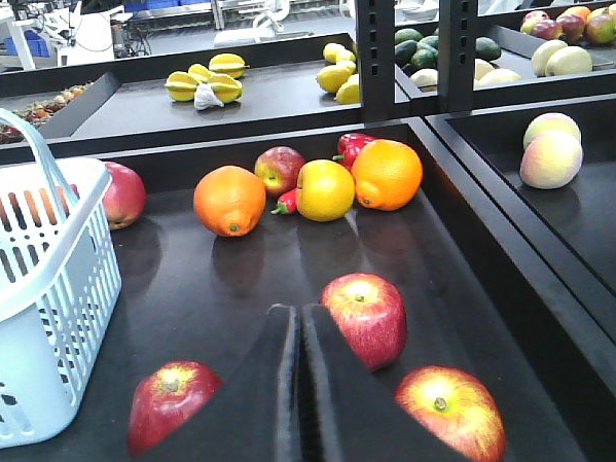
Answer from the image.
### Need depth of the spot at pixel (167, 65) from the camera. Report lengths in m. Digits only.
1.482

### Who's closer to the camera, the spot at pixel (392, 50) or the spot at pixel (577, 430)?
spot at pixel (577, 430)

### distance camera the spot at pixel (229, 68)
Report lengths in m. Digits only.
1.377

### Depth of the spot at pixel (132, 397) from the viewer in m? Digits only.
0.453

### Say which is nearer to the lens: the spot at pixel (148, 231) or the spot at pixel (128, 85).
spot at pixel (148, 231)

